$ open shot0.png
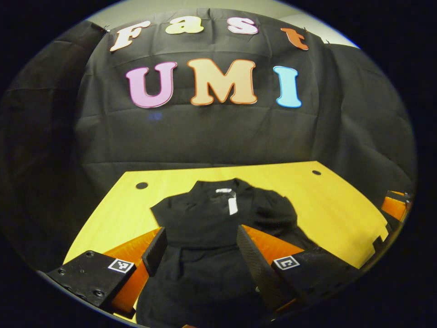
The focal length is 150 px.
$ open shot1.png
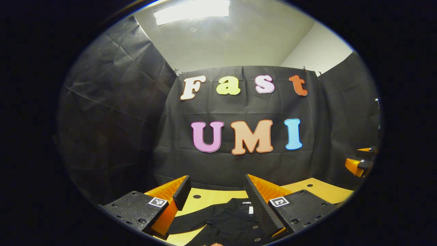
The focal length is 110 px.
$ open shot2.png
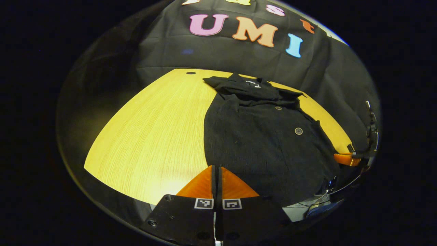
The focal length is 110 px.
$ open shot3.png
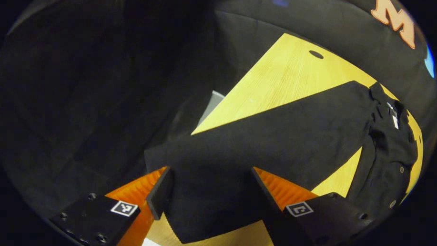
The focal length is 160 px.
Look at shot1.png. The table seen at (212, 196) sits 55.9 centimeters from the camera.
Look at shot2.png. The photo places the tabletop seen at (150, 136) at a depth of 15.7 centimeters.
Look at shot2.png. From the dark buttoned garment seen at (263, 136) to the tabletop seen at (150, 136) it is 20.5 centimeters.
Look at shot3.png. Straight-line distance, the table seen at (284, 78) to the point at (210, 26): 65.8 centimeters.
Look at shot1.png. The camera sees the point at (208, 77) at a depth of 104.2 centimeters.
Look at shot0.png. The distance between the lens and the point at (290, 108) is 66.2 centimeters.
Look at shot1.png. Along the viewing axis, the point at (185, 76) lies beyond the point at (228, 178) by 37.2 centimeters.
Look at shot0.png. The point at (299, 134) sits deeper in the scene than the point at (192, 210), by 36.3 centimeters.
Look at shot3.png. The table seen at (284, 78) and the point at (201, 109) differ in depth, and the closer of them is the table seen at (284, 78).
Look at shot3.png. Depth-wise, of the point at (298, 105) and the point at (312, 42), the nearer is the point at (298, 105).
